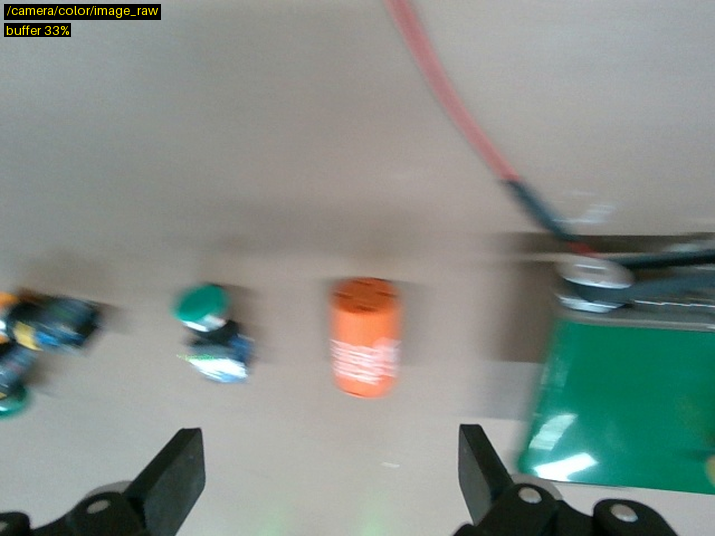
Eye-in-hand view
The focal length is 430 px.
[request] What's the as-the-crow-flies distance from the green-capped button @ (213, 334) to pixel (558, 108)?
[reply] Approximately 274 millimetres
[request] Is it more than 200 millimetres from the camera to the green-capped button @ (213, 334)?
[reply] Yes
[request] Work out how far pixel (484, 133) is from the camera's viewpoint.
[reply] Approximately 252 millimetres
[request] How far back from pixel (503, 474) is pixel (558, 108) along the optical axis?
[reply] Approximately 123 millimetres
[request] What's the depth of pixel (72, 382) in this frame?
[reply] Approximately 413 millimetres
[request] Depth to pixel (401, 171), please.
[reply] Approximately 269 millimetres
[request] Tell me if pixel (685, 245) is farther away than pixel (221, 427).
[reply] No
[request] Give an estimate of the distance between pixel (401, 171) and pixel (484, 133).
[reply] Approximately 53 millimetres
